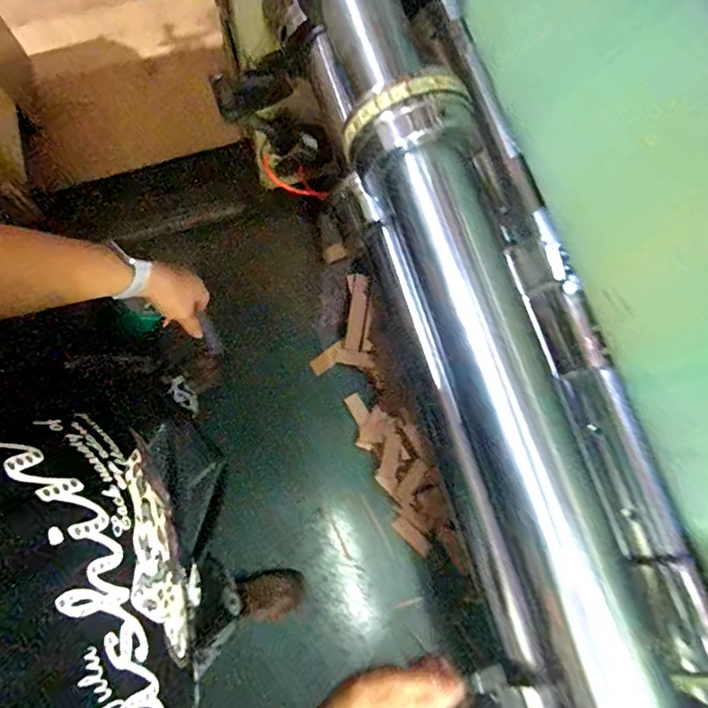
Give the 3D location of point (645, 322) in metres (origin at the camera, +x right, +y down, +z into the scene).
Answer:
(0.323, -0.036, 0.598)

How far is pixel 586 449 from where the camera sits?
25.88 inches

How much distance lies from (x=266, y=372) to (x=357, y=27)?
38.20 inches

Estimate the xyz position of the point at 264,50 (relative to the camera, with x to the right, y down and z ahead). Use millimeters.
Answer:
(-166, -563, 896)

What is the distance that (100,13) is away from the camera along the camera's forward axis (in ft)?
4.97

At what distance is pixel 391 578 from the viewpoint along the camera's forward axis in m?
1.32

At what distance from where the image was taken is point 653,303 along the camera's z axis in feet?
1.95

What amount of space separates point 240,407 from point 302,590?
494 mm

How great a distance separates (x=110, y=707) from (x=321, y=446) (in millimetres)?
1176

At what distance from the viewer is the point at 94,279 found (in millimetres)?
448

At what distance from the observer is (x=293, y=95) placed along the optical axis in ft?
3.19

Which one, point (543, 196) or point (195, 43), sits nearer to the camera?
point (543, 196)

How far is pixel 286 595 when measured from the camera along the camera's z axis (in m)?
1.28

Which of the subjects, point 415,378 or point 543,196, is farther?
point 415,378

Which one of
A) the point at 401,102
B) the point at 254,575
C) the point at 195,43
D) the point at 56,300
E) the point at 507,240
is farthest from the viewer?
the point at 195,43

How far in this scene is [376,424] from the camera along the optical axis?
1.40 m

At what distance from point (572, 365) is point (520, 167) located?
267mm

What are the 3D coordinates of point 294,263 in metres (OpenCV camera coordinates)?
(-0.169, -0.251, 1.383)

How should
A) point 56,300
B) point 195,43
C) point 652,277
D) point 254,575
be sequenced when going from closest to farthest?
1. point 56,300
2. point 652,277
3. point 254,575
4. point 195,43

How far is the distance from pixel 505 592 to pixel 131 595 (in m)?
0.49

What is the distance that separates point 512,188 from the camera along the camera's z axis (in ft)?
2.26

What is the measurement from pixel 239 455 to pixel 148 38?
1403mm

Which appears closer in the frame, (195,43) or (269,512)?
(269,512)
